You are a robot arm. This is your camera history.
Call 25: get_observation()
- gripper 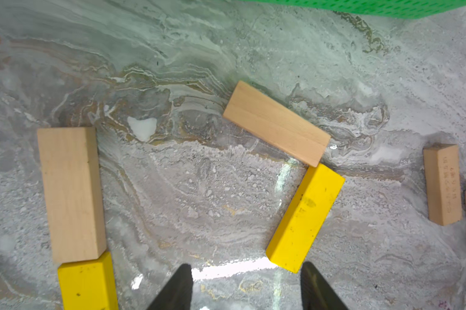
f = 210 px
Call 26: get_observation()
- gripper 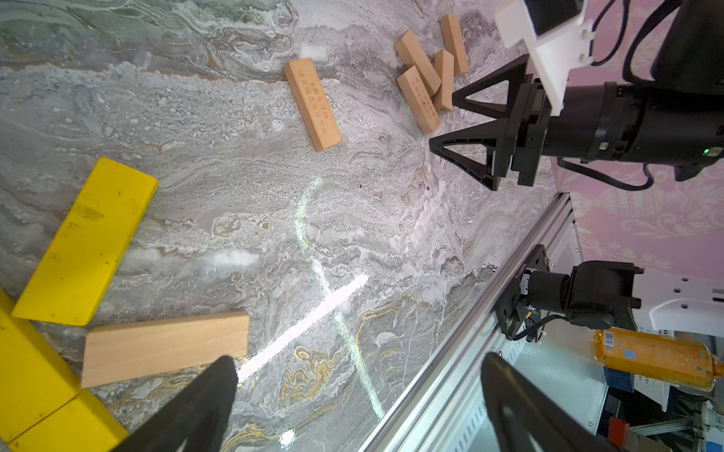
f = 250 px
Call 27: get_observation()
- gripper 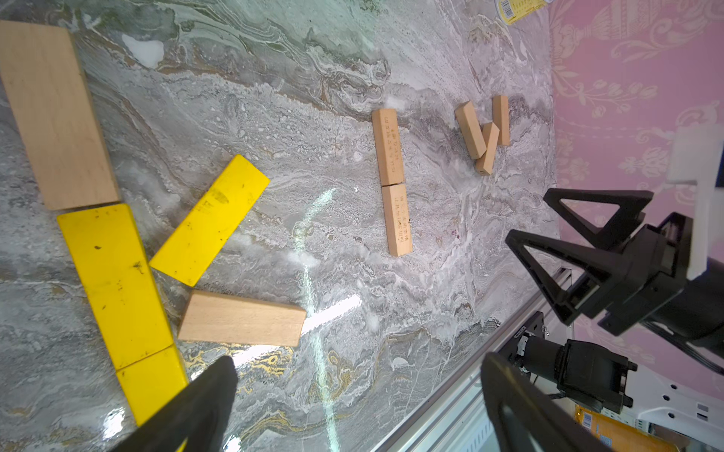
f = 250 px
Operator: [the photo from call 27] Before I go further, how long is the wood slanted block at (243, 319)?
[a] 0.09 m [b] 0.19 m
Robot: a
